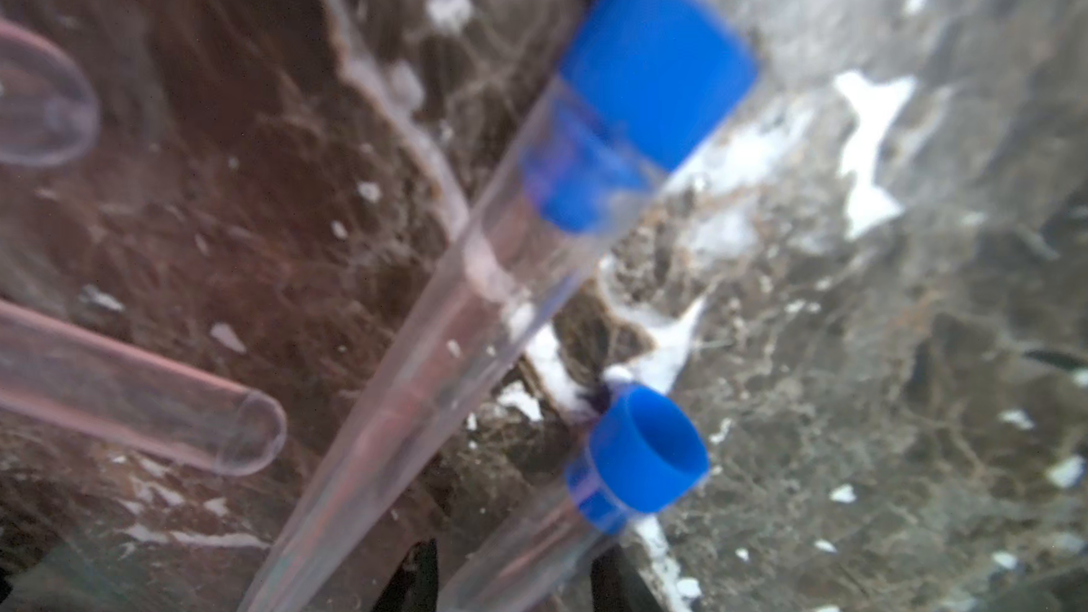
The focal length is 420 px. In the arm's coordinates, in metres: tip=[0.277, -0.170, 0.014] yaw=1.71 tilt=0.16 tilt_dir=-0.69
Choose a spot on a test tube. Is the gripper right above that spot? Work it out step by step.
Test tube: at (58, 368)
Going straight down, the gripper lands at: (511, 546)
Gap right in the image: about -0.079 m
Gap up in the image: about 0.049 m
Image right, in the arm's axes = (cos(yaw), sin(yaw)) = (cos(1.71), sin(1.71)) = (-0.139, 0.990)
Image up, in the arm's axes = (-sin(yaw), cos(yaw)) = (-0.990, -0.139)
Move = gap right * image right + gap up * image up = -0.079 * (-0.139, 0.990) + 0.049 * (-0.990, -0.139) = (-0.038, -0.085) m
Target = tip + move = (0.277, -0.170) + (-0.038, -0.085) = (0.239, -0.255) m
Distance to move = sqrt((-0.038)^2 + (-0.085)^2) = 0.093 m
Lined up (within 0.02 m)? 0.093 >= 0.02, so no
